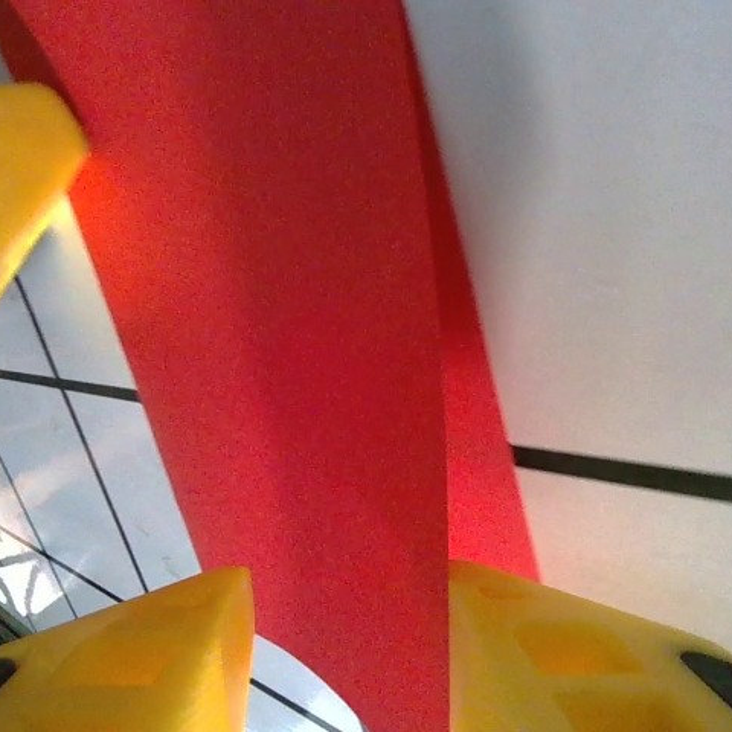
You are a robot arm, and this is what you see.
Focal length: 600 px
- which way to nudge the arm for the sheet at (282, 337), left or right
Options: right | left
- left
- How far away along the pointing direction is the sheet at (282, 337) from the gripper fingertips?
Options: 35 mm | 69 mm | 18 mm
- 35 mm
